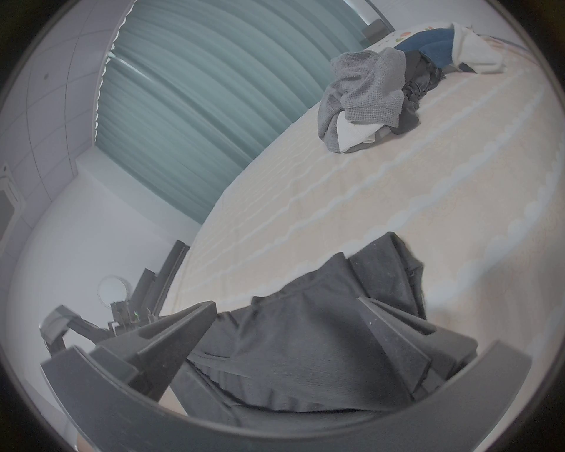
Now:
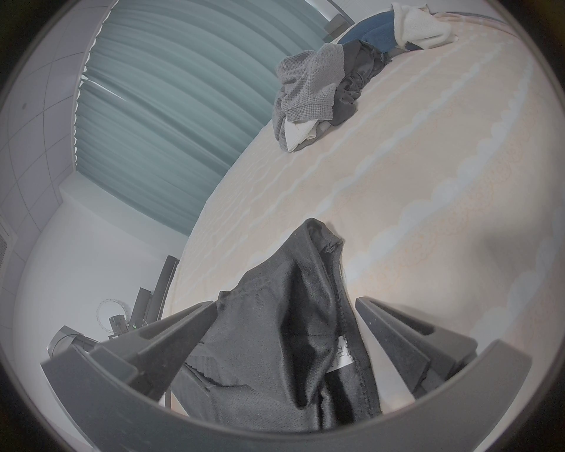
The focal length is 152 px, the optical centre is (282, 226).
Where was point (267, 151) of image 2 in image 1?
[304, 148]
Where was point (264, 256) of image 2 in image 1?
[316, 267]
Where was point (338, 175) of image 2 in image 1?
[412, 190]
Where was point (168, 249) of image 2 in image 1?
[178, 234]
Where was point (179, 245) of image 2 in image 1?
[191, 232]
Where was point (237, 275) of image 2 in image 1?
[273, 283]
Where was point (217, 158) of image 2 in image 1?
[239, 149]
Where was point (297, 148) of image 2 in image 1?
[350, 150]
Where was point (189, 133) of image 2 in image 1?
[215, 121]
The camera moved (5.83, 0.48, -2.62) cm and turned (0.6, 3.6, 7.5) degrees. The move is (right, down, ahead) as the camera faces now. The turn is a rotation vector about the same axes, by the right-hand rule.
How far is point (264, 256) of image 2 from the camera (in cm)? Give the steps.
Same point in image 1: (316, 267)
Lens distortion: small
With the camera's turn undone = (316, 267) rotated by (-0.6, -3.6, -7.5) degrees = (311, 264)
Shift in x = 311 - 264 = 47 px
Pixels from centre = 311 - 282 = 29 px
Depth = (focal length · move right - pixels from centre · move ahead) / shift = (152 · 5.83 - 29 · (-2.62)) / 47 = (886.16 - (-75.98)) / 47 = 962.14 / 47 = 20.5 cm
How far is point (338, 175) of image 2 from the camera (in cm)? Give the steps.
Same point in image 1: (412, 190)
Lens distortion: too large to triangulate
Depth by eye ≈ 16.1 cm
